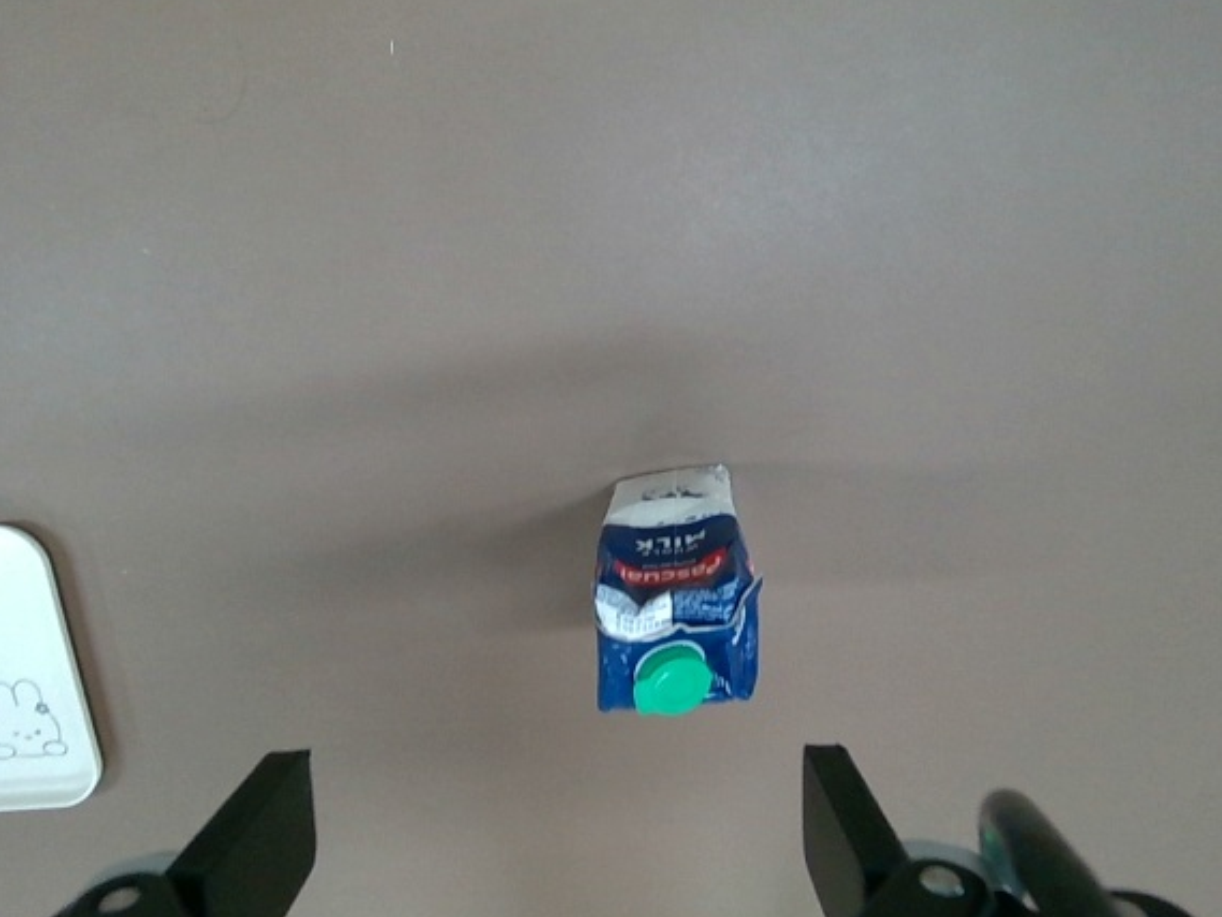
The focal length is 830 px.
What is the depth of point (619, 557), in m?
0.397
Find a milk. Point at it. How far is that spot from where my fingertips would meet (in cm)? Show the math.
Where the fingertips would meet: pixel (558, 761), depth ≈ 16.4 cm
Milk: pixel (673, 610), depth ≈ 35.1 cm
Ahead = object depth − fingertip depth = 35.1 − 16.4 = 18.7 cm
Right of the fingertips ≈ 3.6 cm
Down from the fingertips ≈ 0.5 cm
Total distance = √(ahead² + right² + down²) = √(18.7² + 3.6² + 0.5²) = 19.0 cm
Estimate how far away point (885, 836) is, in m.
0.117
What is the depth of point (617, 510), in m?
0.467
